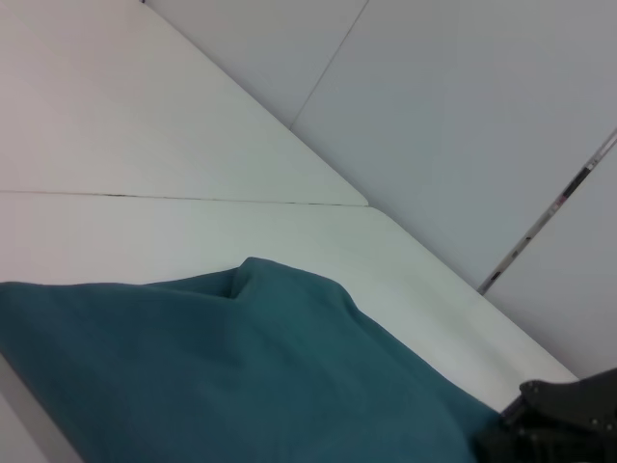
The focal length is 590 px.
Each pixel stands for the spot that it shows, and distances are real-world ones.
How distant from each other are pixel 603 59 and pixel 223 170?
47.0 centimetres

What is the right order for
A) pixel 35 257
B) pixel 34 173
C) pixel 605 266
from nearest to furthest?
pixel 35 257 → pixel 34 173 → pixel 605 266

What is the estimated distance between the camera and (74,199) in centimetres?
40.7

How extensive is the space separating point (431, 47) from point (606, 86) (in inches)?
8.88

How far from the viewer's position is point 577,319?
73.5 cm

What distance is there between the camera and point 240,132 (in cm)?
75.5

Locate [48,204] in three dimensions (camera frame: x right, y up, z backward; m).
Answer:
(-0.164, 0.020, -0.384)

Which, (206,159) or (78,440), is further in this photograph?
(206,159)

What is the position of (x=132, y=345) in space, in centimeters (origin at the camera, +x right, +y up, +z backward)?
(-8.6, -5.6, -30.1)

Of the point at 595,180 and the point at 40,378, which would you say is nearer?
the point at 40,378

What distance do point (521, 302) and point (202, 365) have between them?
1.845ft

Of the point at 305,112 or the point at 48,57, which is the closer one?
the point at 48,57

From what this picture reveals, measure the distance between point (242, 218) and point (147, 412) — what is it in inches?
11.26

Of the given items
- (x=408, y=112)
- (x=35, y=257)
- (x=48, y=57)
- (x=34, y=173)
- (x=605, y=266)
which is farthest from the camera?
(x=408, y=112)

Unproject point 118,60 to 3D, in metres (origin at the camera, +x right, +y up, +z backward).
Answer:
(-0.221, 0.211, -0.713)

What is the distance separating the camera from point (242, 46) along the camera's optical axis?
96.5cm

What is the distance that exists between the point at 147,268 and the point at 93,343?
0.106m

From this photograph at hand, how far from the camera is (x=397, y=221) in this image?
0.842 metres

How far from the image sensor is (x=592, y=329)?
0.728 m

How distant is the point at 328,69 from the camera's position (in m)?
0.889

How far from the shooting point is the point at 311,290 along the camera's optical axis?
432mm

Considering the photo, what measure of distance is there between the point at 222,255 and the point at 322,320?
0.101 meters

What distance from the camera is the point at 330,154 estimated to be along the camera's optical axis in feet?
2.938
